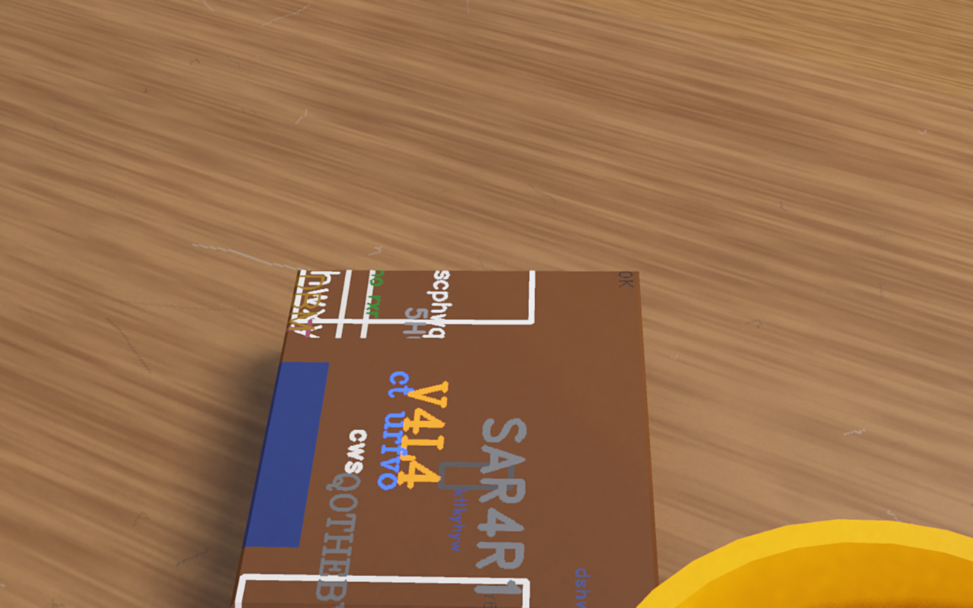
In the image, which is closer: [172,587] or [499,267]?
[172,587]

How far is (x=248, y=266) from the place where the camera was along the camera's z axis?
12.11 inches

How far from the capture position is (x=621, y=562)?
0.713 ft

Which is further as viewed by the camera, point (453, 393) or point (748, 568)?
point (453, 393)

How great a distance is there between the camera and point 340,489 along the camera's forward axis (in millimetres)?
230

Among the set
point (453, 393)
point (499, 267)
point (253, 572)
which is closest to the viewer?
point (253, 572)

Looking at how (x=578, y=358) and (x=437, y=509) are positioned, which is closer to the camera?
(x=437, y=509)

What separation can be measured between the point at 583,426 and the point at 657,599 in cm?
10.4

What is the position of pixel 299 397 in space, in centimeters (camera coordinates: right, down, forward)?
(-3.6, 1.8, 24.5)

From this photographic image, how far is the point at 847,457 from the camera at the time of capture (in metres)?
0.262

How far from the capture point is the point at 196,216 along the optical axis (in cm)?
32.1

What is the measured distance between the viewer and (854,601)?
148mm

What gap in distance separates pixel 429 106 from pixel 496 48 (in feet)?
0.108

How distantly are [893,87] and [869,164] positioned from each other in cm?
3.5

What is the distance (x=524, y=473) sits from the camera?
0.231 m

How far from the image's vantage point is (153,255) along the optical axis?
1.021 feet

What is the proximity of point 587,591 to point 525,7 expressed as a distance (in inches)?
8.58

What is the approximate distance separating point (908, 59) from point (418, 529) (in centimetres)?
133.4

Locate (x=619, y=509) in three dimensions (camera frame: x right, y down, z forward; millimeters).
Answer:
(24, 37, 225)

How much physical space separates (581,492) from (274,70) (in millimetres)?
187

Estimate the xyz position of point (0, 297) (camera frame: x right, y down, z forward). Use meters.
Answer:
(-0.117, -0.002, 0.303)

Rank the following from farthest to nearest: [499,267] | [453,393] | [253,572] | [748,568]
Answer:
[499,267], [453,393], [253,572], [748,568]

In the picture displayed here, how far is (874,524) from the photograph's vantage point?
5.52 inches
